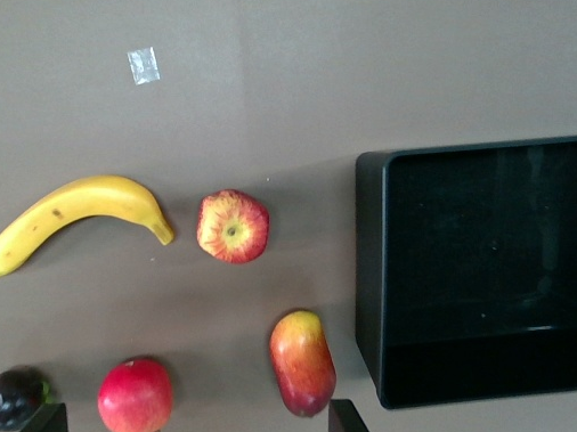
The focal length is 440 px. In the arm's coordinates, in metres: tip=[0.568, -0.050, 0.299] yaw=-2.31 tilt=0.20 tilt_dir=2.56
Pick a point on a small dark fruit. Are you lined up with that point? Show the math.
Small dark fruit: at (13, 399)
Spot straight below the gripper: (209, 236)
Error right in the picture ≈ -0.209 m
Error up in the picture ≈ -0.174 m
Picture right, in the arm's axes = (cos(yaw), sin(yaw)) = (cos(-2.31), sin(-2.31)) = (-0.674, -0.739)
Picture up, in the arm's axes = (-sin(yaw), cos(yaw)) = (0.739, -0.674)
Move = error right · picture right + error up · picture up = -0.209 · (-0.674, -0.739) + (-0.174) · (0.739, -0.674) = (0.012, 0.272) m
Goal = tip + move = (0.568, -0.050) + (0.012, 0.272) = (0.580, 0.222) m
Length of the move = √(0.012² + 0.272²) = 0.272 m
Lined up (within 0.02 m)? 0.272 ≥ 0.02, so no
